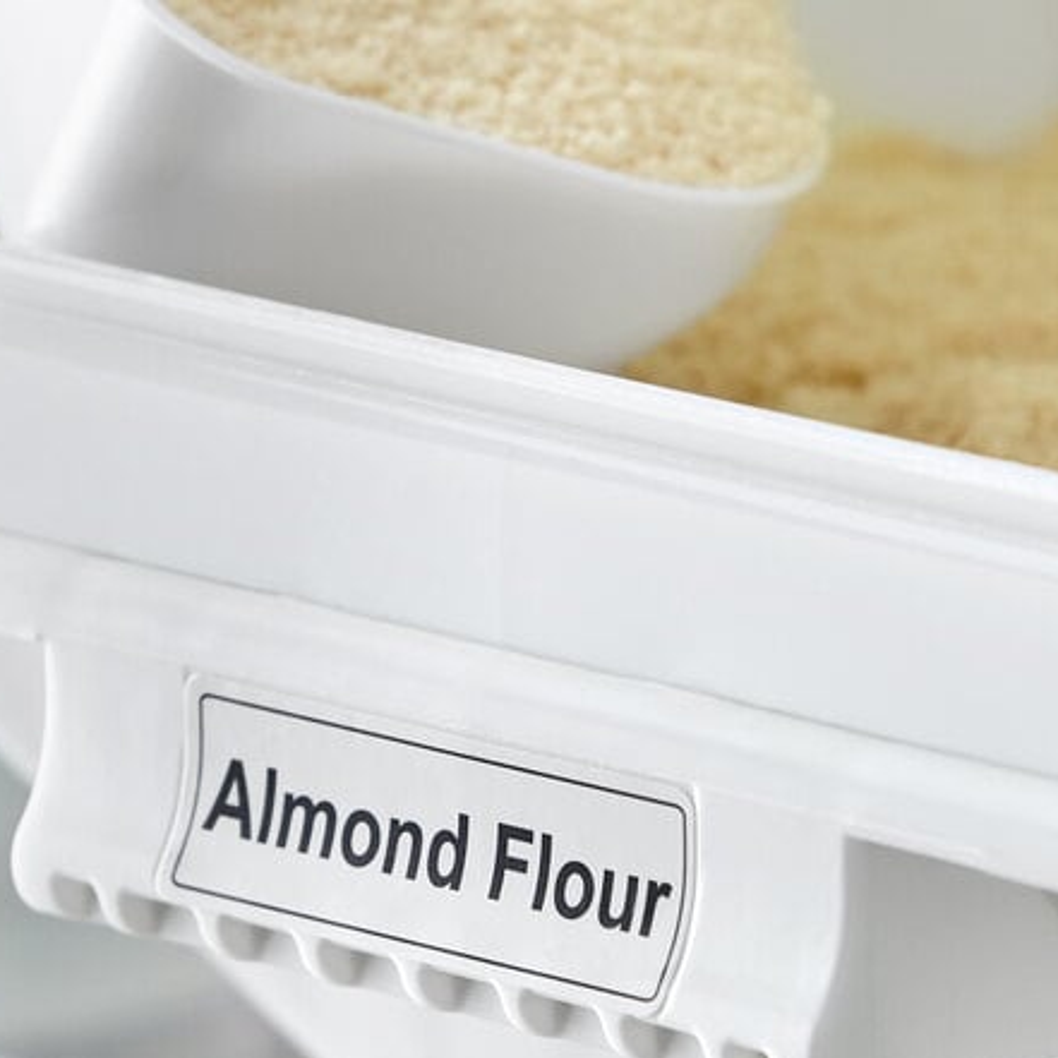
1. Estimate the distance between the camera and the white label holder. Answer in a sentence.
Looking through the camera, the white label holder is about 61.1 cm away.
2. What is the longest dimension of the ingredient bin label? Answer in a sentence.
Along its longest axis, the ingredient bin label measures 7.3 cm.
